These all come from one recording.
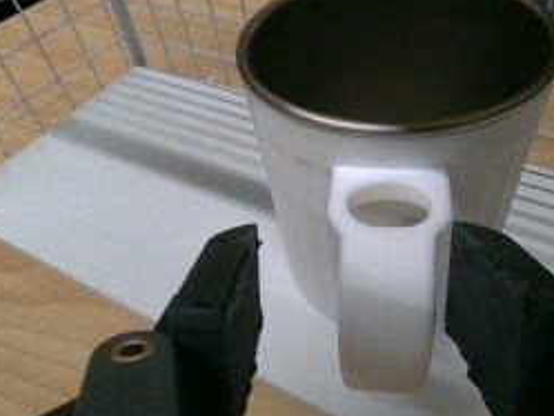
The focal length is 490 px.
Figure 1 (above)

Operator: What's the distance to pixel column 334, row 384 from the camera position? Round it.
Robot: 17 cm
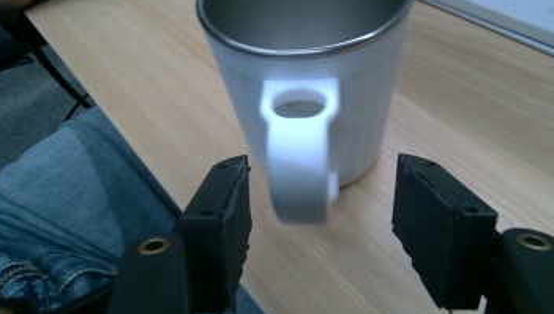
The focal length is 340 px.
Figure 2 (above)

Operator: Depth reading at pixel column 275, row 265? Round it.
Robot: 18 cm
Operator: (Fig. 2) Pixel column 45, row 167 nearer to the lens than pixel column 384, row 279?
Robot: No
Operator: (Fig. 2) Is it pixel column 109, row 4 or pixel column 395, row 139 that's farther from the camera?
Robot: Pixel column 109, row 4
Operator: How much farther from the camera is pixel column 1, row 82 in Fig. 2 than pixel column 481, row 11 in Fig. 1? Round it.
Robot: 122 cm
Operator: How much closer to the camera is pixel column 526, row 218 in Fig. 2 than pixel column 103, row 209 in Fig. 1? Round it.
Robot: 8 cm
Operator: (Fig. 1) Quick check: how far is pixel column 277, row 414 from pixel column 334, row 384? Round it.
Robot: 3 cm
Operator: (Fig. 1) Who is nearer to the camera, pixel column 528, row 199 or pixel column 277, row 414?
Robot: Pixel column 277, row 414
